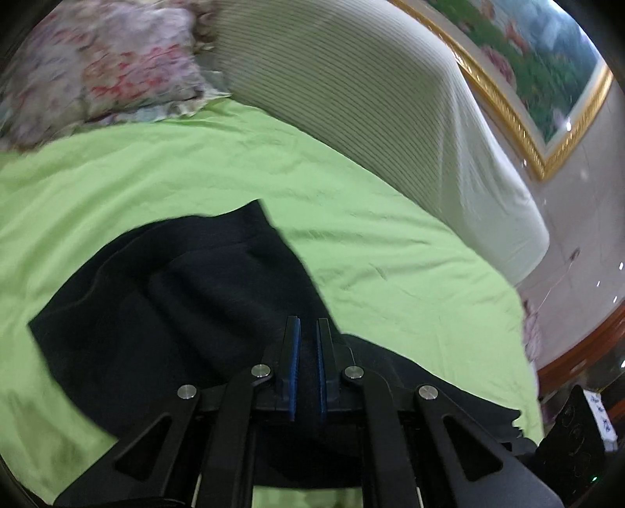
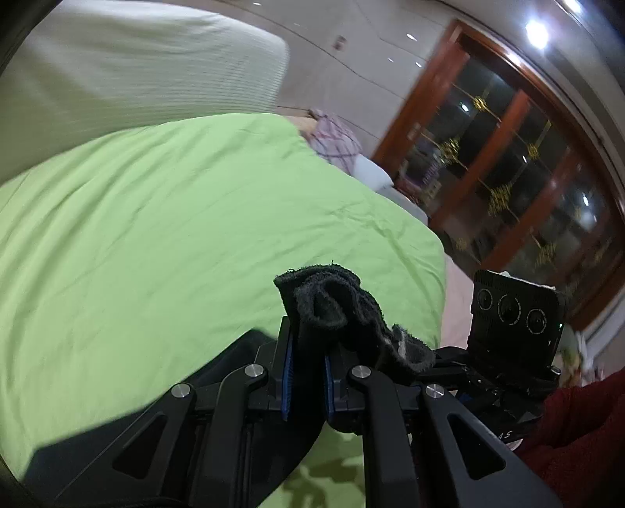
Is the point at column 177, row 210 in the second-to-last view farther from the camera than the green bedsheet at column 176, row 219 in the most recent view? No
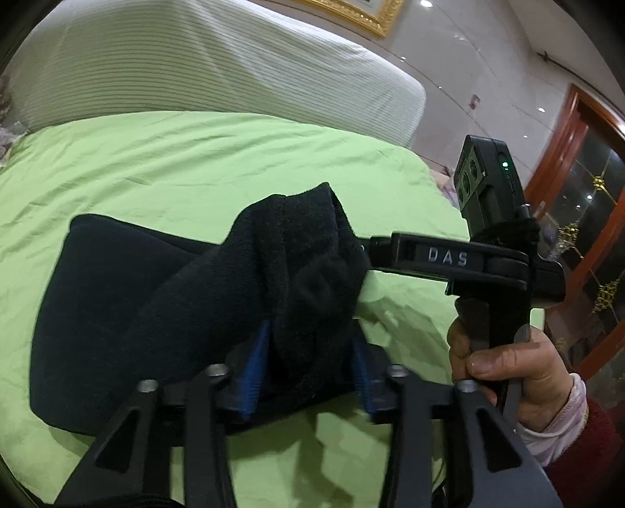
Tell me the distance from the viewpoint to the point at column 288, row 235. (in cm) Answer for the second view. 38.9
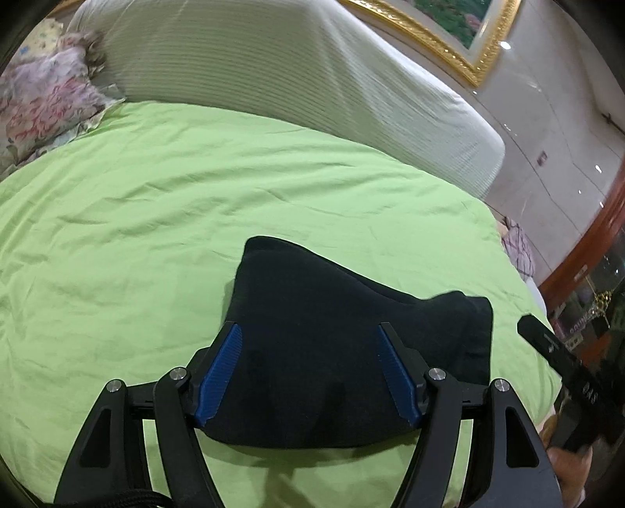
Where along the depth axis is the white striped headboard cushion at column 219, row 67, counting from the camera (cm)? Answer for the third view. 35.9
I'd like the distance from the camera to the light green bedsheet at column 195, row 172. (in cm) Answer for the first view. 28.3
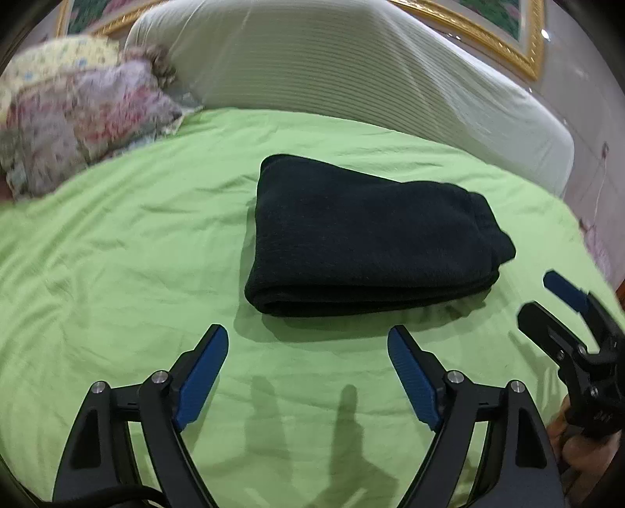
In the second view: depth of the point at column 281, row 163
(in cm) 53.4
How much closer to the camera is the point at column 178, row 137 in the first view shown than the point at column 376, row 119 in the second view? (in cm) 121.2
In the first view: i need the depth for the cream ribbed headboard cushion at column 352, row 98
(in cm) 38.9
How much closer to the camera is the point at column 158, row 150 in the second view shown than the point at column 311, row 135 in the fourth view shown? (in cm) 11.6
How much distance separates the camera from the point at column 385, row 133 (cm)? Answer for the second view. 160.0
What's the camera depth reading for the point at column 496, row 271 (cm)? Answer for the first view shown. 66.2
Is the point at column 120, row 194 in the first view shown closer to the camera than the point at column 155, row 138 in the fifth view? Yes
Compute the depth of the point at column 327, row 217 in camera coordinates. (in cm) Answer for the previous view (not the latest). 35.1
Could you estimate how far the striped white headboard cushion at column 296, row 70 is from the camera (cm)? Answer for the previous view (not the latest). 37.8
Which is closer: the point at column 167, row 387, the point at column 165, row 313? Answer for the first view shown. point at column 167, row 387
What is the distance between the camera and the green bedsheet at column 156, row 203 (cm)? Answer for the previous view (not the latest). 24.0
